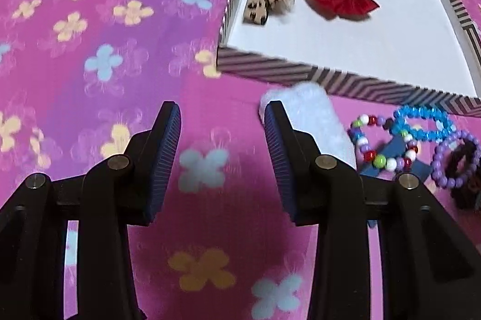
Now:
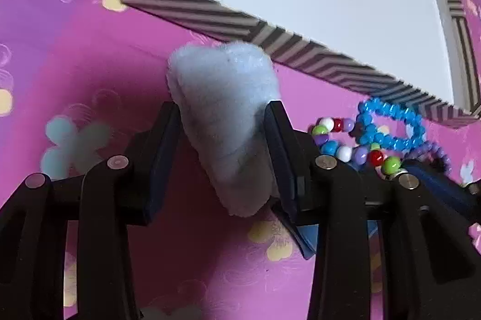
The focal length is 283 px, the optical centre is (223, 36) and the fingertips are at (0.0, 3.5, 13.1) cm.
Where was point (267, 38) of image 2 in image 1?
[319, 76]
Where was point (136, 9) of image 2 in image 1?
[228, 73]
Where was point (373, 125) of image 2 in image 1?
[406, 125]
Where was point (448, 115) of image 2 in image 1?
[469, 107]
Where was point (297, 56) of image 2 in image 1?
[341, 85]
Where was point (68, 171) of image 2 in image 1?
[198, 186]
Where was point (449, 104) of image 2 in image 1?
[465, 96]
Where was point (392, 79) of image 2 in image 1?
[410, 87]
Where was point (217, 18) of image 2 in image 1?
[286, 70]
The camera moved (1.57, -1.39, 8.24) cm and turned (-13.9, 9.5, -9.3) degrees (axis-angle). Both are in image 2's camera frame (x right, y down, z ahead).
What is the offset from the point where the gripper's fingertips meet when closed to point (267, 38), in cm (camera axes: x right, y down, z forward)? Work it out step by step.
In image 1: (319, 76)
Lens distortion: too large to triangulate
Depth by eye ≈ 15.4 cm
Right of the camera = (x − centre x) × depth ÷ focal length = (267 − 223) × 15.4 ÷ 283 = 2.4 cm
Down from the camera = (y − centre y) × depth ÷ focal length = (38 − 36) × 15.4 ÷ 283 = 0.1 cm
From the fingertips = (right, down, depth) − fingertips = (2.4, 0.1, 15.4) − (0.0, 3.5, 13.1) = (2.4, -3.4, 2.3) cm
Would closing now pinch that exact spot? no
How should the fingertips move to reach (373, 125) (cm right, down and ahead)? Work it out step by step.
In image 1: (406, 125)
Lens distortion: too large to triangulate
Depth by eye ≈ 17.2 cm
Right of the camera ≈ 10.5 cm
Down from the camera ≈ 6.2 cm
From the fingertips = (right, down, depth) − fingertips = (10.5, 6.2, 17.2) − (0.0, 3.5, 13.1) = (10.5, 2.7, 4.1) cm
Would closing now pinch that exact spot? no
